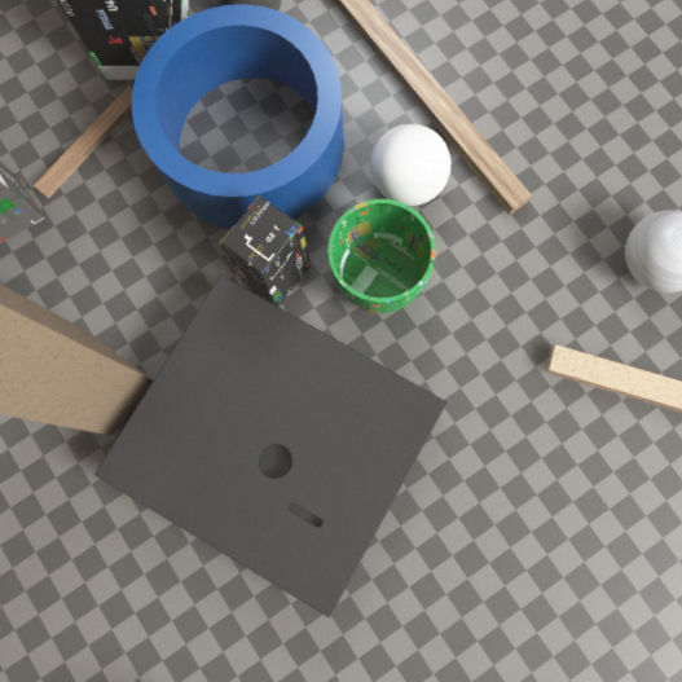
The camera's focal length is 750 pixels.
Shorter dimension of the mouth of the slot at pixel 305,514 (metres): 0.004
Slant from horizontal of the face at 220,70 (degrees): 90
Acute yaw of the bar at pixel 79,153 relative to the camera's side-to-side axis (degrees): 51
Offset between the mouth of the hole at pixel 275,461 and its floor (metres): 0.007
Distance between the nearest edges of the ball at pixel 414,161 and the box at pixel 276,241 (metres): 0.048
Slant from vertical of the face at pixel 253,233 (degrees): 90
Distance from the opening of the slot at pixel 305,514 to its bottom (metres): 0.004
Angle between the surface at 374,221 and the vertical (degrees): 6
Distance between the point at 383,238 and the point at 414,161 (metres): 0.047
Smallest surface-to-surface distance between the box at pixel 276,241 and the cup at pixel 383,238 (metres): 0.011
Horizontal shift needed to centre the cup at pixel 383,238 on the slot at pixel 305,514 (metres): 0.122
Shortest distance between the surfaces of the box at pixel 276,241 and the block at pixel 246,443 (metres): 0.003
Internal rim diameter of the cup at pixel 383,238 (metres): 0.045
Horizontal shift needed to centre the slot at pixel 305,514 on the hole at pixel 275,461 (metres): 0.027
